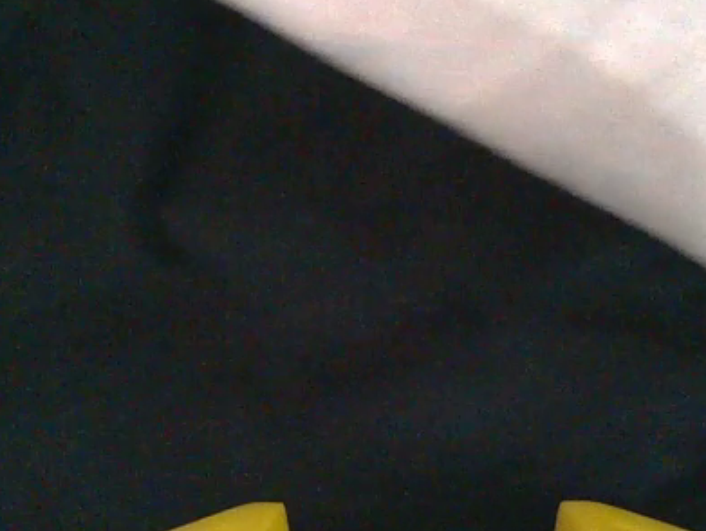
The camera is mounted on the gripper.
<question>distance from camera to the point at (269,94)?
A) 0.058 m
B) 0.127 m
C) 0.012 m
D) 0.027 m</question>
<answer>B) 0.127 m</answer>
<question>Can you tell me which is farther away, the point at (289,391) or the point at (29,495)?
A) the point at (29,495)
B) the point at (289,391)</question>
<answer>A) the point at (29,495)</answer>
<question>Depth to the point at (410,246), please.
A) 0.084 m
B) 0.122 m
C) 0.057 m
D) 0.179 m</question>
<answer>B) 0.122 m</answer>
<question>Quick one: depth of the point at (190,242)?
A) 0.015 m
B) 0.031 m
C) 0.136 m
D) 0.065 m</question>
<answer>C) 0.136 m</answer>
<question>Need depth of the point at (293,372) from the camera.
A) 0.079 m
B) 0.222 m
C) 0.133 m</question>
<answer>C) 0.133 m</answer>
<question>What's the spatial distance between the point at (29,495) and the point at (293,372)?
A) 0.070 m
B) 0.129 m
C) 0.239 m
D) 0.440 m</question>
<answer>A) 0.070 m</answer>
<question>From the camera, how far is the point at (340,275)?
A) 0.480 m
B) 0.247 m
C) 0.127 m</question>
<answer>C) 0.127 m</answer>
